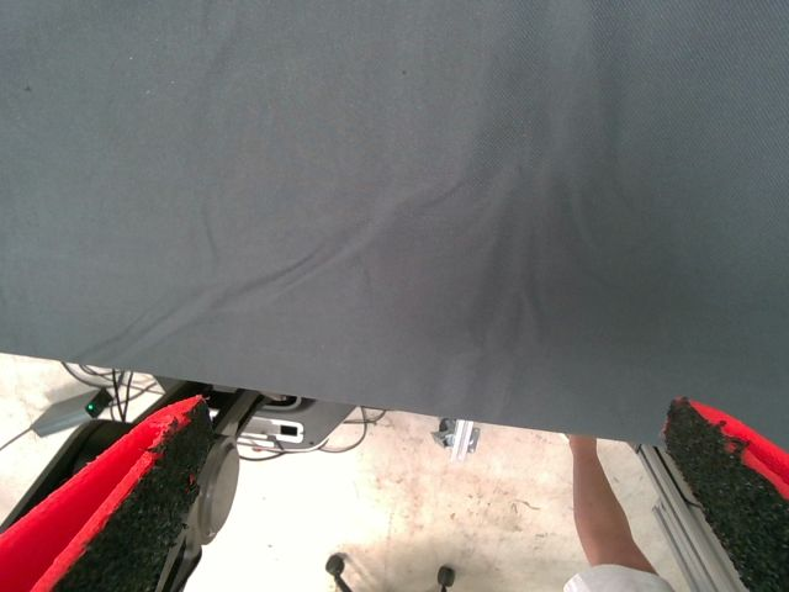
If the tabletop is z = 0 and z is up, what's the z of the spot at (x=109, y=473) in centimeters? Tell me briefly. Its height is 16.5 centimeters.
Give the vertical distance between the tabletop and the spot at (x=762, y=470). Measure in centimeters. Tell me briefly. Its height is 15.9 centimeters.
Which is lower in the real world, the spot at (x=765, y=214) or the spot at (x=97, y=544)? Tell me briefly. It's the spot at (x=765, y=214).
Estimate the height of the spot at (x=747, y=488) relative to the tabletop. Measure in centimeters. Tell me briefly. Its height is 15.9 centimeters.
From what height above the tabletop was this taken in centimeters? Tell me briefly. The camera is at 21.3 centimeters.
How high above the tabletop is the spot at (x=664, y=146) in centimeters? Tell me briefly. Its height is 0.0 centimeters.
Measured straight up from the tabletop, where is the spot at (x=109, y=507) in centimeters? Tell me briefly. Its height is 17.1 centimeters.
